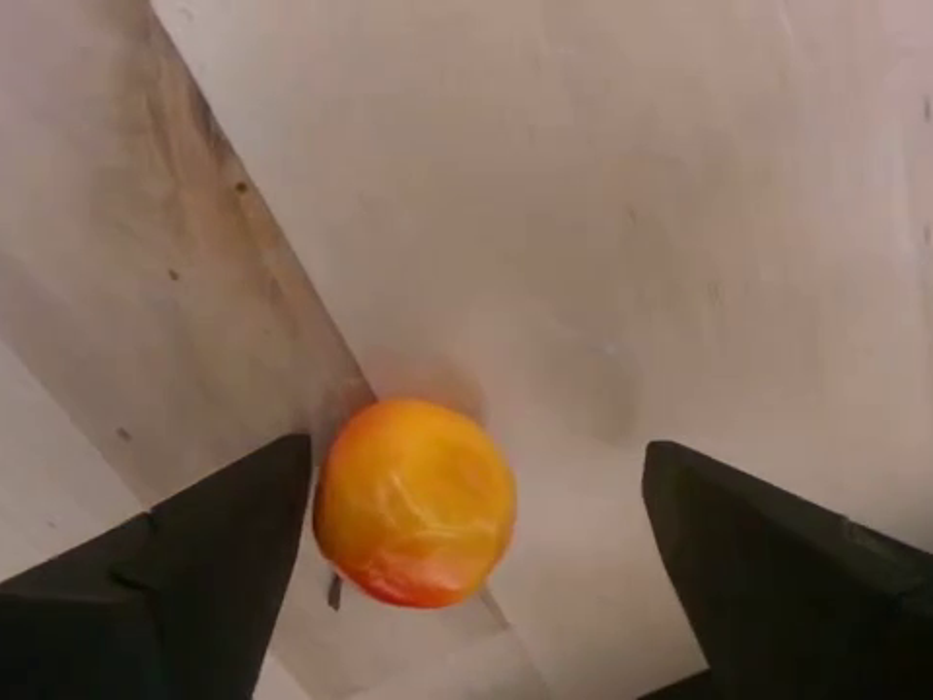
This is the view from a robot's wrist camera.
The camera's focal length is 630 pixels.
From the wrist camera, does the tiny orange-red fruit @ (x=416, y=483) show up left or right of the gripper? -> Left.
